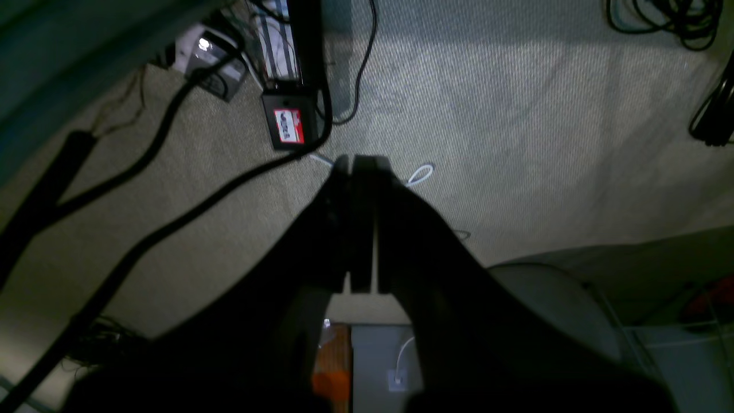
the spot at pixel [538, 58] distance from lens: 42.7 cm
